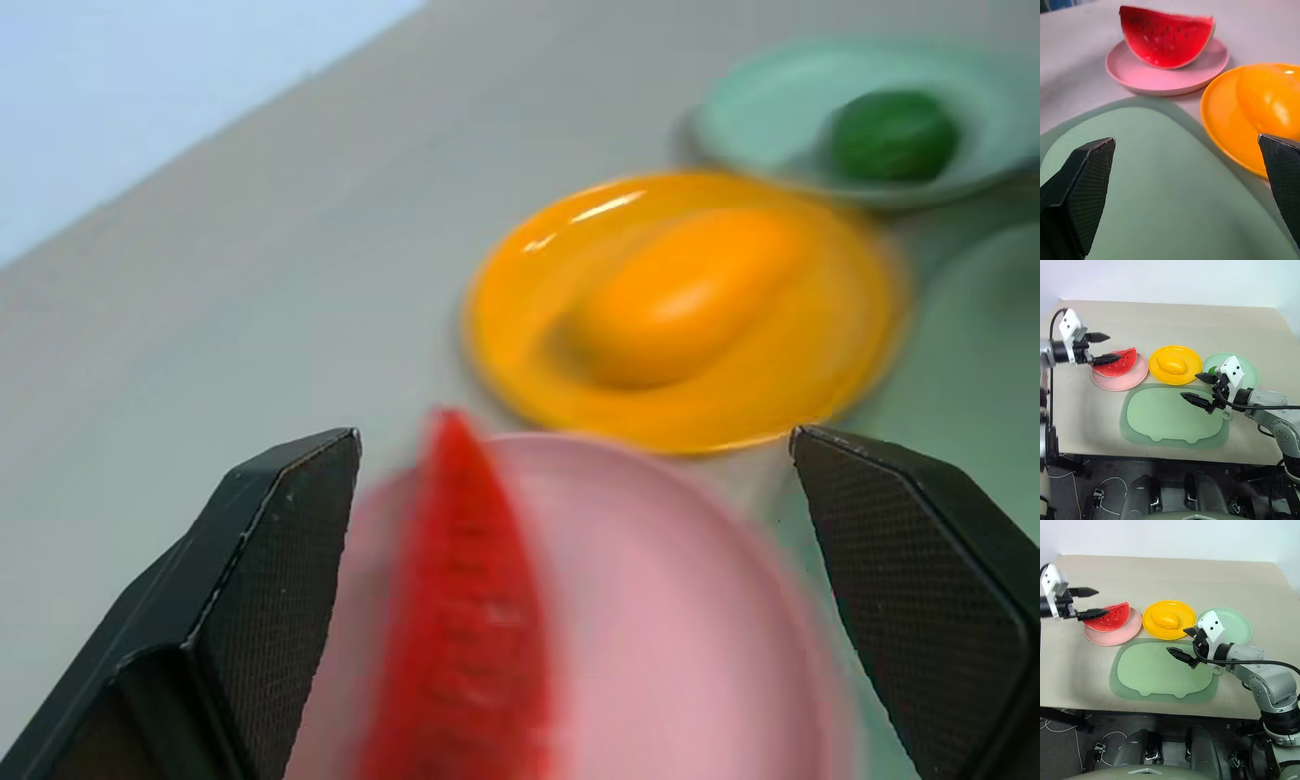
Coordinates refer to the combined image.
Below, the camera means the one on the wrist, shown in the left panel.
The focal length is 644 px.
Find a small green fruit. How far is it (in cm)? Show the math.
Location: (890, 133)
Endpoints: (894, 89), (894, 182)
Apparent span = 182 - 89 = 93 px
Real span ≈ 5.0 cm
Distance from the camera = focal length * real span / apparent span = 644 * 5.0 / 93 = 34.6 cm
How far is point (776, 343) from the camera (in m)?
0.290
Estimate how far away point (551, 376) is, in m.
0.299
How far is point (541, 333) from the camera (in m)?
0.320
